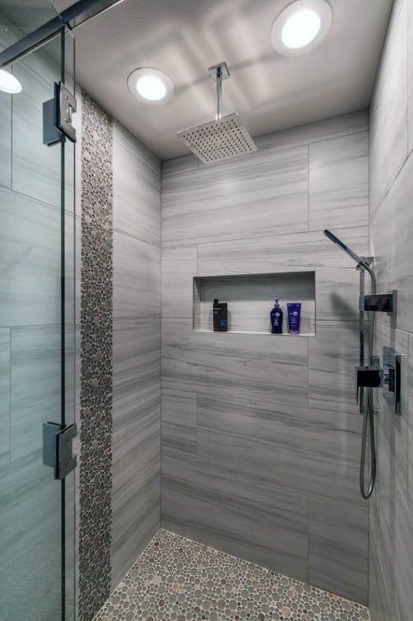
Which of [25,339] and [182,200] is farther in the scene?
[182,200]

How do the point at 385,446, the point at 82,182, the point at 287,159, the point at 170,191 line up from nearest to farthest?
the point at 385,446 → the point at 82,182 → the point at 287,159 → the point at 170,191

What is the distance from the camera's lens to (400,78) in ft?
2.60

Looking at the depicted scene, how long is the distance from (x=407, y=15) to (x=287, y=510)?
1904 mm

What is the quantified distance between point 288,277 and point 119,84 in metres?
1.16

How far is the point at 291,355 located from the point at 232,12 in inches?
52.7

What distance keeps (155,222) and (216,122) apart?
79 cm

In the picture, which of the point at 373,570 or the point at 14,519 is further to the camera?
the point at 373,570

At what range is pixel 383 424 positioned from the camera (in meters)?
1.07

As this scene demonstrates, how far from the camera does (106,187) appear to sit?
4.46 feet

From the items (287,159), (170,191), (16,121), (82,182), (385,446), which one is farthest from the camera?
(170,191)

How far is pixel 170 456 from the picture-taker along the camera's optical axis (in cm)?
176

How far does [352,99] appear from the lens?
4.22ft

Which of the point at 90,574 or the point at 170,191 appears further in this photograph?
the point at 170,191

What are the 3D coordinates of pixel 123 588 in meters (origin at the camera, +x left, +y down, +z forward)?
(0.40, 1.34, 1.41)

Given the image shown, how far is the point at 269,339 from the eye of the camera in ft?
4.99

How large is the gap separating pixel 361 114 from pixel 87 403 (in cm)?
180

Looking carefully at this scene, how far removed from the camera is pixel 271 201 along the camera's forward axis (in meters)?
1.52

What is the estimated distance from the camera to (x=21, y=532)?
848 millimetres

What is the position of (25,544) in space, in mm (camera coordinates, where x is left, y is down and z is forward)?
(526, 681, 849)

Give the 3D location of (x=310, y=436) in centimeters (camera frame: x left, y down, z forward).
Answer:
(-51, 62, 144)

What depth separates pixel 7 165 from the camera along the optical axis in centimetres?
83

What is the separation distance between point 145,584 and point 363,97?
247 cm
